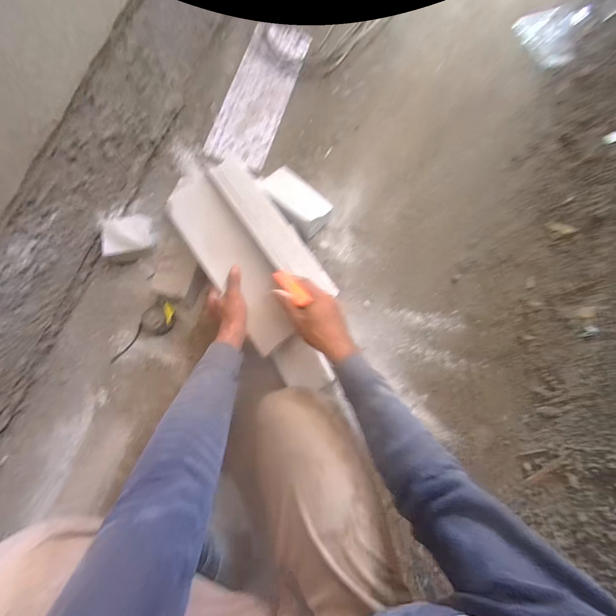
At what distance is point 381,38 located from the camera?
2.820 feet

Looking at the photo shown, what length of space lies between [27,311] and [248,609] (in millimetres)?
709

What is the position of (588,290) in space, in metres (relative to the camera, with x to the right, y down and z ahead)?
(0.757, -0.048, 0.746)

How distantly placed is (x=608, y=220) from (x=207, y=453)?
1.083 m

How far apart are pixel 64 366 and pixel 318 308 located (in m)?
0.690

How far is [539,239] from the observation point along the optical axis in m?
0.780

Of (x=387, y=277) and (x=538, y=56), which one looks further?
(x=538, y=56)

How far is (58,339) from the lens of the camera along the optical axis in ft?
2.312

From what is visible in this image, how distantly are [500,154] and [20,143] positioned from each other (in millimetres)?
1131

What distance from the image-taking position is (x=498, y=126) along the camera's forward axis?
804 mm

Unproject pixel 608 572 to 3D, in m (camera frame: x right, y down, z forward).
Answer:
(0.547, 0.482, 0.511)

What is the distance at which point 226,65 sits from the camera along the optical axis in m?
0.881

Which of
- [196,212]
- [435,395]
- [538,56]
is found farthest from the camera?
[538,56]

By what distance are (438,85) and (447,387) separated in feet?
2.877

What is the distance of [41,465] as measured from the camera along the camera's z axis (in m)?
0.661

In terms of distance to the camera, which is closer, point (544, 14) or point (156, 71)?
point (156, 71)

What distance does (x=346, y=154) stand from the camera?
816mm

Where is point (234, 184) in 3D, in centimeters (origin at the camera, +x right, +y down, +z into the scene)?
(-16.0, -27.1, 60.5)

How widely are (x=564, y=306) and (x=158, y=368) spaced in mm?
1047

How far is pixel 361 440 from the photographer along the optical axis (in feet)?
1.448

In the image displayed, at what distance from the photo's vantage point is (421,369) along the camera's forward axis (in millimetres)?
716

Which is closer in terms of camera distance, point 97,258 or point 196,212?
point 196,212

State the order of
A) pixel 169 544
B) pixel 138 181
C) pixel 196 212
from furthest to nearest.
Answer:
pixel 138 181 > pixel 196 212 > pixel 169 544
